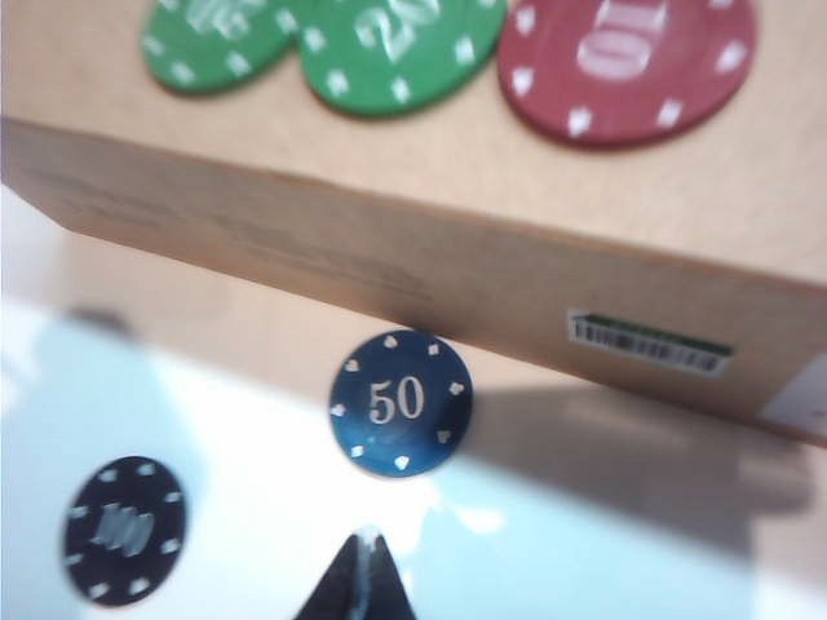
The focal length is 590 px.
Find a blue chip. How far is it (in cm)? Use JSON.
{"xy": [403, 393], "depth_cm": 15.4}
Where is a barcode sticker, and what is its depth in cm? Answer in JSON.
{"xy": [669, 349], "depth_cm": 11.1}
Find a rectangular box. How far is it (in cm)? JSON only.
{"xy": [443, 220], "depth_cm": 9.7}
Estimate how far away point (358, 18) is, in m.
0.109
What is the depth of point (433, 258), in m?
0.113
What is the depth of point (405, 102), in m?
0.099
